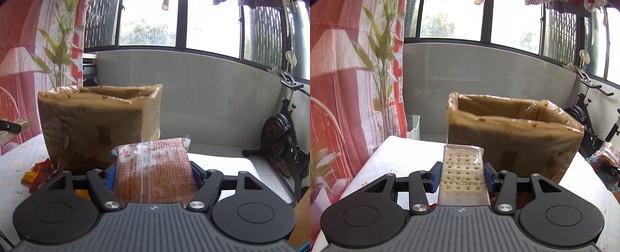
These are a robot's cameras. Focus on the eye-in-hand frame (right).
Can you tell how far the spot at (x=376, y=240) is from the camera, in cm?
Approx. 3.5 centimetres

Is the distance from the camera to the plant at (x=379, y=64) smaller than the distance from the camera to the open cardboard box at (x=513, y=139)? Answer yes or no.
No

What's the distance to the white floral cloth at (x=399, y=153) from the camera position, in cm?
Approx. 48.1 centimetres

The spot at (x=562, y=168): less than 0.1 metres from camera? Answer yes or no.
No

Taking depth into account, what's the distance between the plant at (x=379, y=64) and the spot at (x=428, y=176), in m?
Approx. 0.560 metres

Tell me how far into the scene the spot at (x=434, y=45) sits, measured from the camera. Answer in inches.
Approx. 47.5 inches

